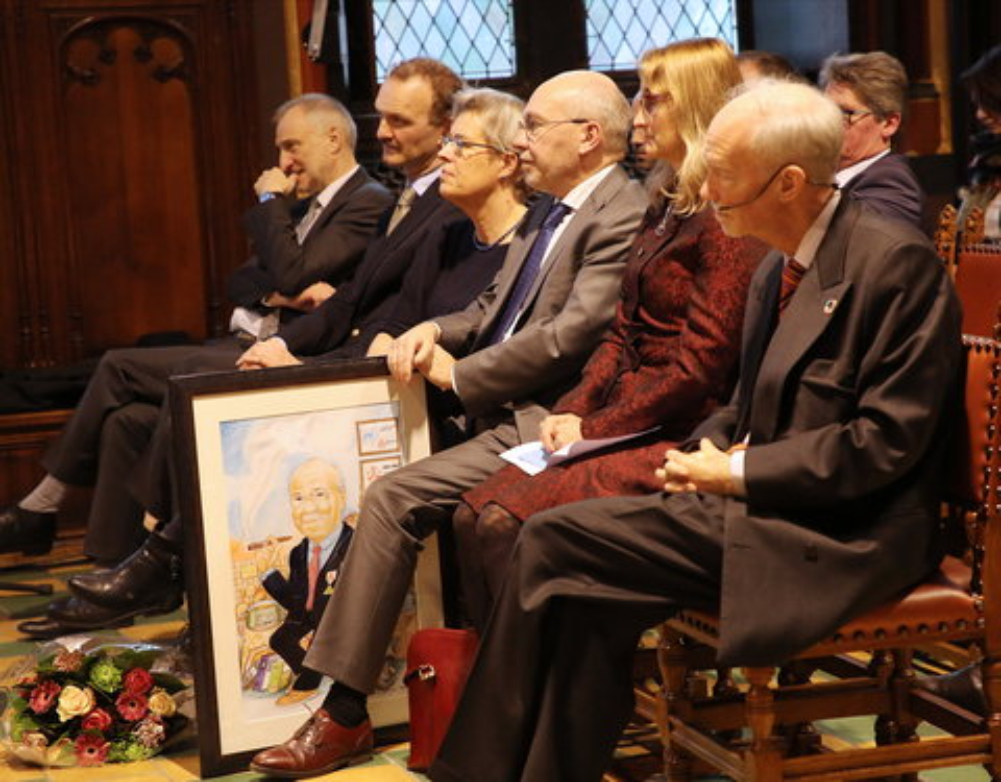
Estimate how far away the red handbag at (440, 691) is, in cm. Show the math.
Endpoints: (456, 628), (409, 768)
Physical span ≈ 33.7 cm
Apparent span = √((456 - 409)² + (768 - 628)²) = 148 px
Focal length ≈ 1700 px
Depth = focal length · physical span / apparent span = 1700 · 33.7 / 148 = 387.1 cm
